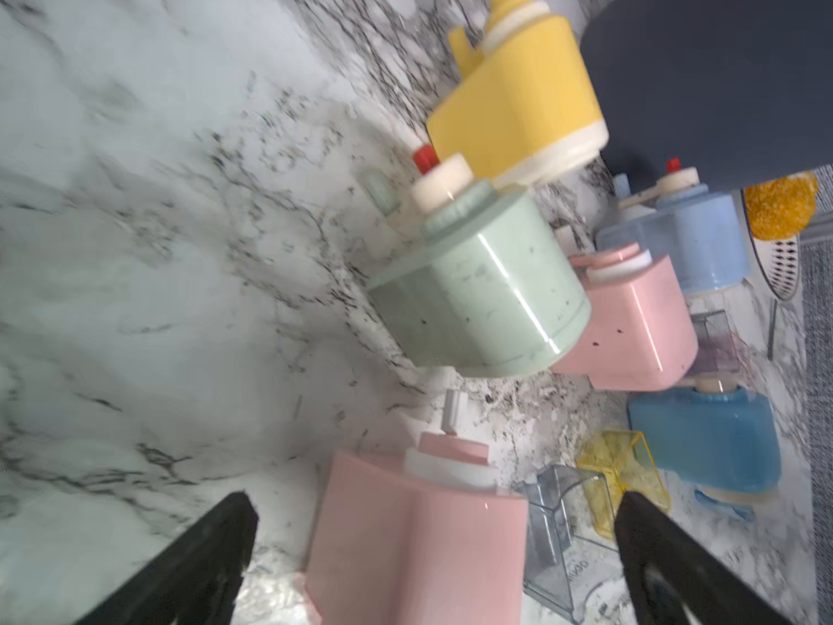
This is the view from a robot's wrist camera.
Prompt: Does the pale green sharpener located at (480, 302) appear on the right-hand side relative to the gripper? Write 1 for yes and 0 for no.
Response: 1

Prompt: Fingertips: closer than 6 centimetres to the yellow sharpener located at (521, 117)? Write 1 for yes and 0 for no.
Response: 0

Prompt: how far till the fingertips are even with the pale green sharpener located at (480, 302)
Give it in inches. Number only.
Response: 2.0

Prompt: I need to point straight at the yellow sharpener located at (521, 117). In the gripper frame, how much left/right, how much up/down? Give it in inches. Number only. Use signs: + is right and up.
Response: 1.7, 3.2

